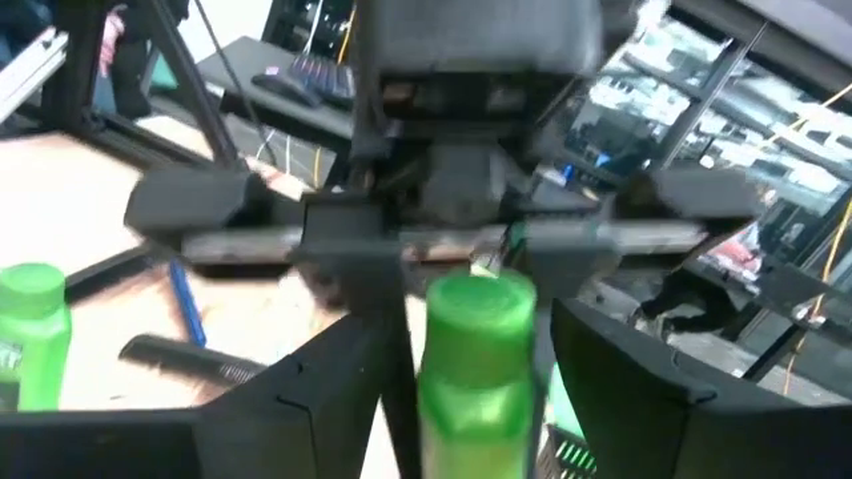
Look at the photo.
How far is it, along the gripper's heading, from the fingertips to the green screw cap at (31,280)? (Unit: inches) In the gripper's forward direction, the gap from the tips to the green screw cap at (31,280) measures 3.0 in.
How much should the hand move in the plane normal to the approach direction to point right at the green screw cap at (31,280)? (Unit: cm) The in-plane displacement from the gripper axis to the green screw cap at (31,280) amounts to 19.2 cm to the left and 2.8 cm down.
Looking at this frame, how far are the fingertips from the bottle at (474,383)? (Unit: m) Measured from the fingertips, the bottle at (474,383) is 0.027 m away.
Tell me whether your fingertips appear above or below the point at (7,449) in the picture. The fingertips appear above the point at (7,449) in the picture.
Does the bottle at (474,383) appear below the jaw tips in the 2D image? Yes.
